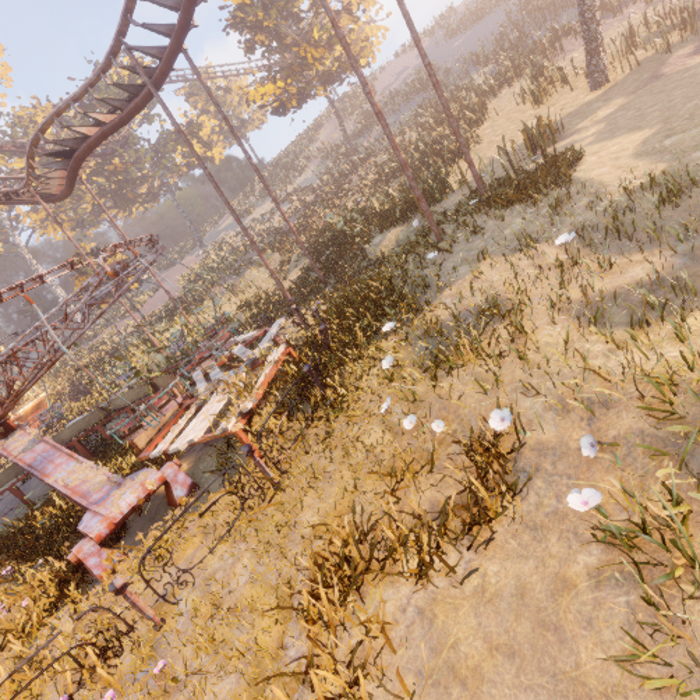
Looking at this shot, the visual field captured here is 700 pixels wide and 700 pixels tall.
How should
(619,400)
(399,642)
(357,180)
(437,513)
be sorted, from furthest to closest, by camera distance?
(357,180), (437,513), (619,400), (399,642)

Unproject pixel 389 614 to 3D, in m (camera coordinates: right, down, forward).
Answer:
(0.35, 2.20, 3.73)

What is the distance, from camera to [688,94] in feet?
34.5

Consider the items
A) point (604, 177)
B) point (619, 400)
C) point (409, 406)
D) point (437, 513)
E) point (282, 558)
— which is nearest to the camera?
point (619, 400)

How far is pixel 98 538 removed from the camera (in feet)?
22.2

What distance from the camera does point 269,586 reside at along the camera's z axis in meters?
4.75

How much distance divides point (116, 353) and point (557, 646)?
35444mm

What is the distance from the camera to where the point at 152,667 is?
4.63 m

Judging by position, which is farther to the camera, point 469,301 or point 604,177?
point 604,177

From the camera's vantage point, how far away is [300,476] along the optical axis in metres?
6.36

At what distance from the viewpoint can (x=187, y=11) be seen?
43.0ft

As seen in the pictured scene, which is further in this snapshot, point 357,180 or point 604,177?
point 357,180

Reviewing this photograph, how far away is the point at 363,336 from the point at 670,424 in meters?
5.95

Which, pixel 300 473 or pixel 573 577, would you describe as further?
pixel 300 473

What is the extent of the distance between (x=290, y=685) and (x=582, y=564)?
8.14 feet

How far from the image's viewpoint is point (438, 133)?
87.4ft

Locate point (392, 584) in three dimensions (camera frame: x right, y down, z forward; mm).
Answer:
(394, 2088, 3977)

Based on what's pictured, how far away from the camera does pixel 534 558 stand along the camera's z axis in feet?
11.7

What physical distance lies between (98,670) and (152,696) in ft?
1.91

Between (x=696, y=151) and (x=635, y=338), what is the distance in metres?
5.66

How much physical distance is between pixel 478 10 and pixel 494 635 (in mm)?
63617

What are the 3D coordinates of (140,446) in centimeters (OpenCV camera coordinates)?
(-390, 182, 881)

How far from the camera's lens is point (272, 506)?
604cm
